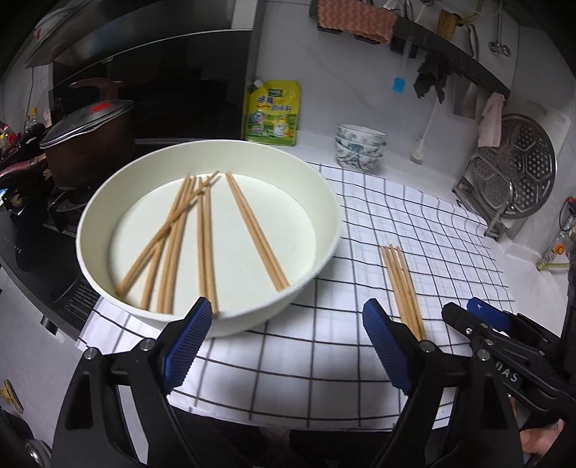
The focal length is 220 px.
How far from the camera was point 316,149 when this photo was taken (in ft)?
1.801

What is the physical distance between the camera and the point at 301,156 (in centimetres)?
50.2

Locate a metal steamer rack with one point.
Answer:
[518,169]

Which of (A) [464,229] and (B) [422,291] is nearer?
(B) [422,291]

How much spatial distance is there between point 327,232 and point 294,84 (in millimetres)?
437

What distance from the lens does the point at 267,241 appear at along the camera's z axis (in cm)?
25.2

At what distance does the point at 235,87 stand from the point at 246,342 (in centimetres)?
49.4

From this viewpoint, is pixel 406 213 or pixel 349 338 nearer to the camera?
pixel 349 338

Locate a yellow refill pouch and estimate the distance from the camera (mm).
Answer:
[272,113], 485 mm

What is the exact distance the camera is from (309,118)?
507 millimetres

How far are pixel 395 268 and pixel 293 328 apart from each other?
0.168 metres

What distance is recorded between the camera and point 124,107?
0.732 ft

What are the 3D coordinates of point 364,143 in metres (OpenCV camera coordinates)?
(0.160, -0.203, 0.406)

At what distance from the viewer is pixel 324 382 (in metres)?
0.167

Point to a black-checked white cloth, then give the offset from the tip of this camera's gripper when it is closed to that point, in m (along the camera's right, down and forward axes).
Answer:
(414,215), offset (0.257, -0.087, 0.264)

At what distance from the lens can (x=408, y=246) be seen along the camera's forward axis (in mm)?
324

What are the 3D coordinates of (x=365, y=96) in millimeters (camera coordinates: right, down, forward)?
(197, -367, 446)

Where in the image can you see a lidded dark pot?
(86,143)

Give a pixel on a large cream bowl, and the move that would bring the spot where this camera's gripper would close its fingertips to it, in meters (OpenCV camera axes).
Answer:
[324,201], offset (0.043, -0.082, 0.124)

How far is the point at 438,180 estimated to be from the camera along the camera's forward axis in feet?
1.822

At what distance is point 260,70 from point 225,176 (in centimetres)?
34.1

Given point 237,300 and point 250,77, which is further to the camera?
point 250,77
